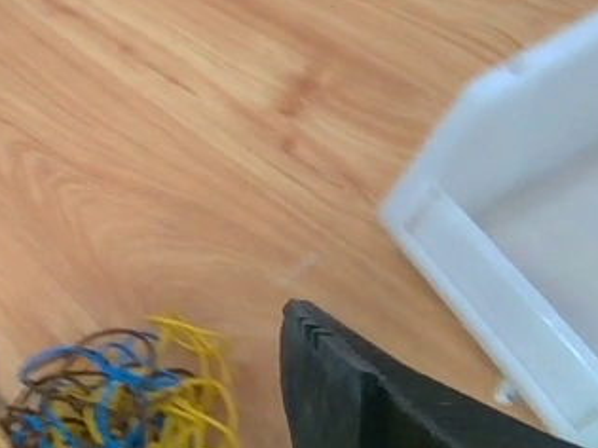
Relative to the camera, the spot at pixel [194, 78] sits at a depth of 16.7 inches.
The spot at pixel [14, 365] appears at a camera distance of 13.9 inches.
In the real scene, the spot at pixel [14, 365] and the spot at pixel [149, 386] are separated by 3.9 inches, point to point.
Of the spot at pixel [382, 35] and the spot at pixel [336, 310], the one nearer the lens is the spot at pixel [336, 310].
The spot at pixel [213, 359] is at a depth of 13.6 inches.
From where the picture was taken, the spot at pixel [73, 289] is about 14.5 inches away.
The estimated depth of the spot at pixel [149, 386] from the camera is 11.3 inches.
